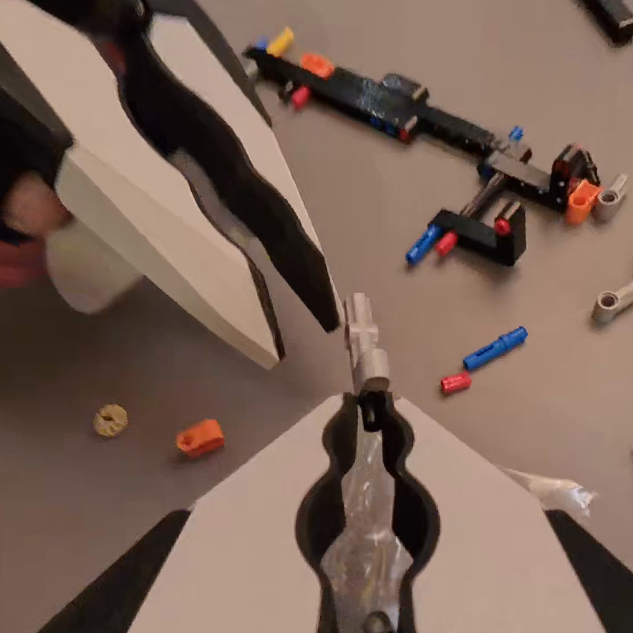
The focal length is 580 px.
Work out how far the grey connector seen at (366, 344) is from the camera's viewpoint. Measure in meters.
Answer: 0.157 m
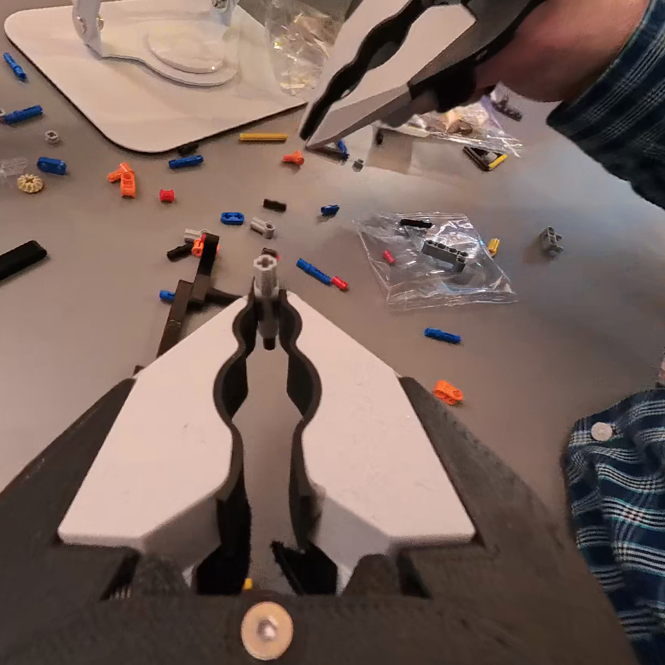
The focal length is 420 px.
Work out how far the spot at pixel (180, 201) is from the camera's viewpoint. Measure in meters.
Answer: 0.257 m
